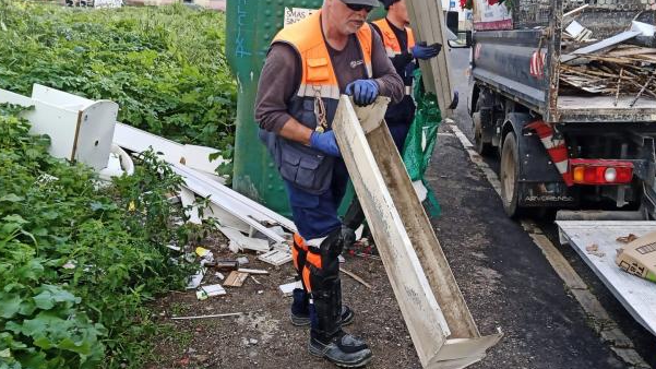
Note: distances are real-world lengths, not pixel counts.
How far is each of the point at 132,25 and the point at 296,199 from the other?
45.5 ft

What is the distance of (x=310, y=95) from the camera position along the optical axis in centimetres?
293

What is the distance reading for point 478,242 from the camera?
4.88 m

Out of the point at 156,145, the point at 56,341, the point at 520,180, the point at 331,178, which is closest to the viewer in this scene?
the point at 56,341

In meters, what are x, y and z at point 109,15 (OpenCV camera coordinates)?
(-7.37, -5.73, 19.78)

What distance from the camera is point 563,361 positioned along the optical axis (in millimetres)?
3188

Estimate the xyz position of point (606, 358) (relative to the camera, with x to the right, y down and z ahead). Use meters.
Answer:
(1.60, 1.00, 3.21)

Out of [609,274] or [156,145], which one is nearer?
[609,274]

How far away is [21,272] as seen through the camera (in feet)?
9.16

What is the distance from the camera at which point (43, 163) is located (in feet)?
15.5

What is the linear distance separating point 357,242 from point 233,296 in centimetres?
126

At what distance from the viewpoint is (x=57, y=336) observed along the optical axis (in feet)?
8.25

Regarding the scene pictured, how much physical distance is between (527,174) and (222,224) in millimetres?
2585

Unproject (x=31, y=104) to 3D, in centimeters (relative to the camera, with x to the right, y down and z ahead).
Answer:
(-257, -70, 516)

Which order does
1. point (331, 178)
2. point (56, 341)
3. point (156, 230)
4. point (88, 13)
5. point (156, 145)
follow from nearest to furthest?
point (56, 341) → point (331, 178) → point (156, 230) → point (156, 145) → point (88, 13)

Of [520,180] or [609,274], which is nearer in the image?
[609,274]

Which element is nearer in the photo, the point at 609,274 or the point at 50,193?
the point at 609,274

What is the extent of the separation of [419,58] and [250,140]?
157 cm

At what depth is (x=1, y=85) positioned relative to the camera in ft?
20.9

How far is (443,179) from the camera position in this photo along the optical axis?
6613 mm

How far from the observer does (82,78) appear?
702 centimetres

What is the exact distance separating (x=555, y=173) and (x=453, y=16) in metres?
2.61

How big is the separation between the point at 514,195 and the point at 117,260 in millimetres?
3329
